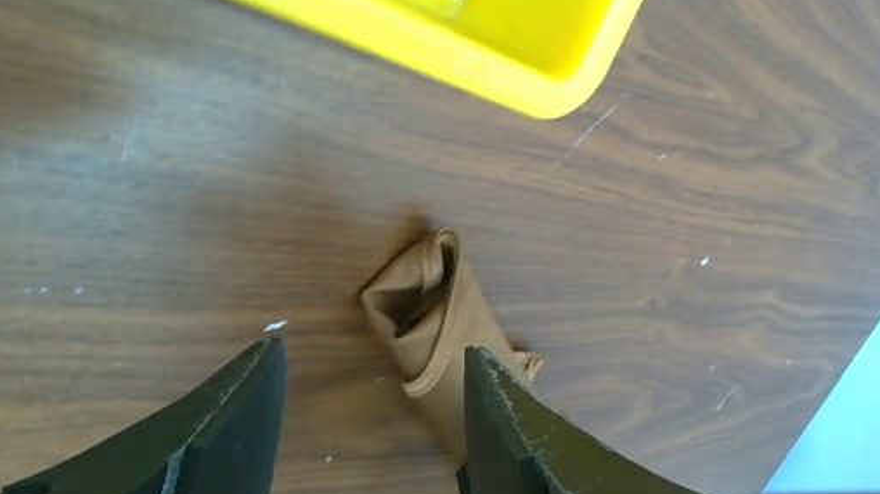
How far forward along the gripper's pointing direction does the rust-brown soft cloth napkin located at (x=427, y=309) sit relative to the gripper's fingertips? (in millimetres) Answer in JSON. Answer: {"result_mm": 86}
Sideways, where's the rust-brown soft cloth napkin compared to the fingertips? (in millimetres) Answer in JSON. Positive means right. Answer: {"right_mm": 16}
